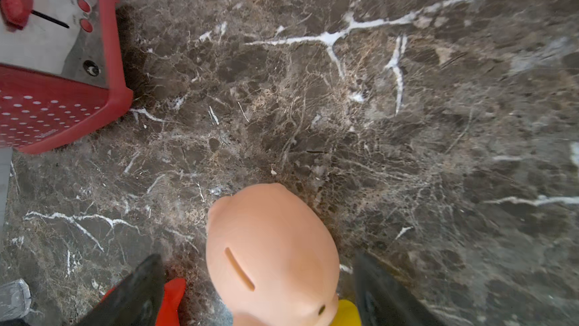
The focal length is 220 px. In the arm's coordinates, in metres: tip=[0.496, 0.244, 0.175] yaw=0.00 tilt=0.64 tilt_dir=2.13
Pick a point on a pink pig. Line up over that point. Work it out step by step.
Pink pig: at (271, 261)
Spot straight below the gripper: (300, 214)
Offset right in the image ≈ -0.015 m
Offset up in the image ≈ -0.024 m
Image right, in the arm's axes = (cos(yaw), sin(yaw)) = (cos(0.00), sin(0.00)) = (1.000, 0.000)
Image up, in the arm's axes = (-sin(yaw), cos(yaw)) = (0.000, 1.000)
Move = offset right × image right + offset up × image up = -0.015 × (1.000, 0.000) + (-0.024) × (0.000, 1.000) = (-0.015, -0.024) m
New position = tip + move = (0.496, 0.244) + (-0.015, -0.024) = (0.481, 0.220) m
Distance to move = √((-0.015)² + (-0.024)²) = 0.028 m
Lined up before moving (within 0.02 m)? 0.028 ≥ 0.02, so no
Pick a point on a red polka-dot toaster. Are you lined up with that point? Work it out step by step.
Red polka-dot toaster: at (24, 77)
Spot straight below the gripper: (300, 214)
Offset right in the image ≈ -0.264 m
Offset up in the image ≈ 0.114 m
Image right, in the arm's axes = (cos(yaw), sin(yaw)) = (cos(0.00), sin(0.00)) = (1.000, 0.000)
Image up, in the arm's axes = (-sin(yaw), cos(yaw)) = (0.000, 1.000)
Move = offset right × image right + offset up × image up = -0.264 × (1.000, 0.000) + 0.114 × (0.000, 1.000) = (-0.264, 0.114) m
New position = tip + move = (0.496, 0.244) + (-0.264, 0.114) = (0.232, 0.358) m
Distance to move = √((-0.264)² + 0.114²) = 0.288 m
Lined up (within 0.02 m)? 0.288 ≥ 0.02, so no
